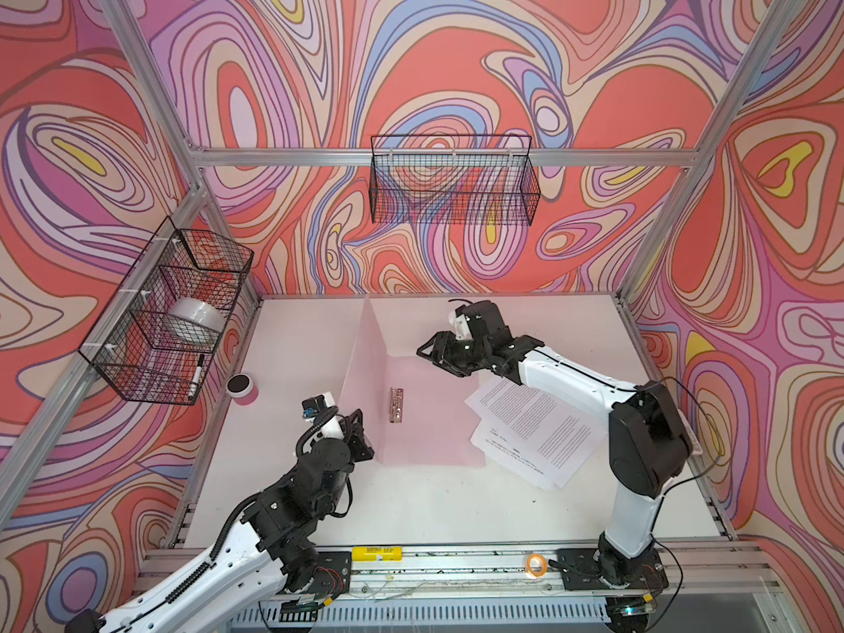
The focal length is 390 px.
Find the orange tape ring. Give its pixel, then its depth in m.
(537, 565), 0.758 m
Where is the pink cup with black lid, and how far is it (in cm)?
(240, 386), 95.0 cm
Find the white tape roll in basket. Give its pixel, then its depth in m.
(200, 313), 0.739 m
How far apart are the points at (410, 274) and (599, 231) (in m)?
0.571
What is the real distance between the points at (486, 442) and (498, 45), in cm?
85.6
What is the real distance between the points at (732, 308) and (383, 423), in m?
0.825
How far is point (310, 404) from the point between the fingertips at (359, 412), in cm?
14.4
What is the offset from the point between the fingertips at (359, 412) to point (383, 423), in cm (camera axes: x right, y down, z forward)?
2.8, 6.7, 18.8
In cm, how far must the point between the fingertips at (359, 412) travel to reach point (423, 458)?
22.1
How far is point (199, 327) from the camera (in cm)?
72.0
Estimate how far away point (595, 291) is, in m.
1.297
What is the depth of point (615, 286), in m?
1.271
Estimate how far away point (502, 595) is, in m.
0.728
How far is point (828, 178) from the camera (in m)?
0.646
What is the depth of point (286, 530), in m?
0.529
